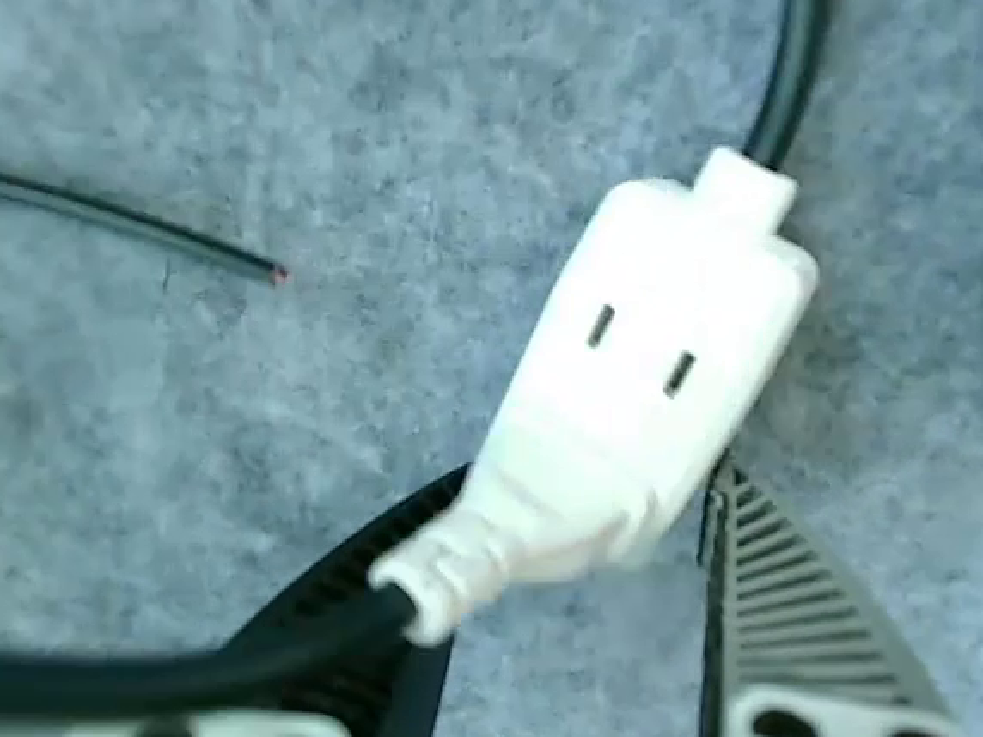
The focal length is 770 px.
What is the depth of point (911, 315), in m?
0.126
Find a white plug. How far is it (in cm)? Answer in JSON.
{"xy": [676, 303], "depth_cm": 10.4}
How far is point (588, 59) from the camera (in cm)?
10.5
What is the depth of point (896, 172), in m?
0.114
